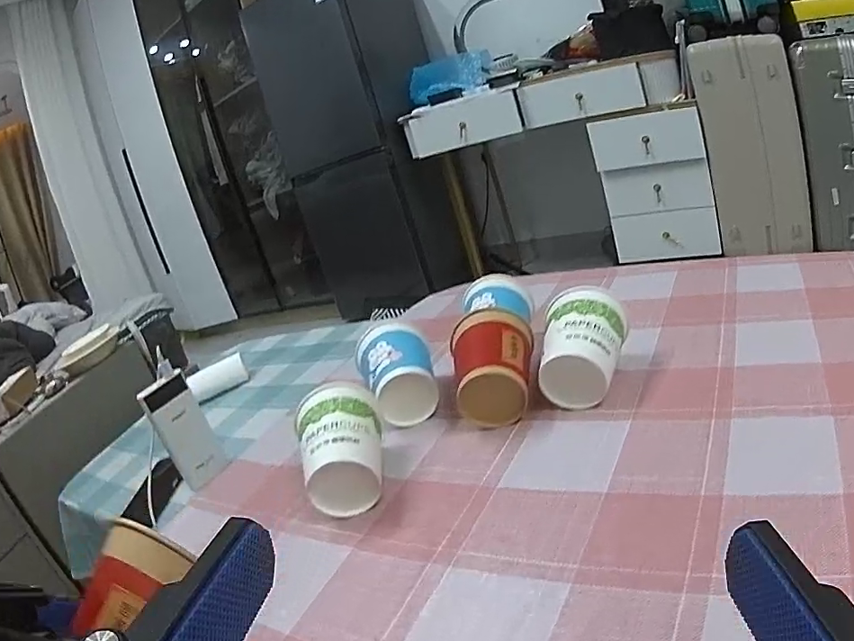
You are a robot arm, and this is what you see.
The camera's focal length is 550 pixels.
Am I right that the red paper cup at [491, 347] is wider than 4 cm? Yes.
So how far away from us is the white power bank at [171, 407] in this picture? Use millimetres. 634 mm.
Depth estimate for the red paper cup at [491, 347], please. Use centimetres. 44.0 cm.
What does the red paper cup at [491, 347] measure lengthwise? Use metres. 0.102 m.
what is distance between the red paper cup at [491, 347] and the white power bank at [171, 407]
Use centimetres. 47.0 cm.
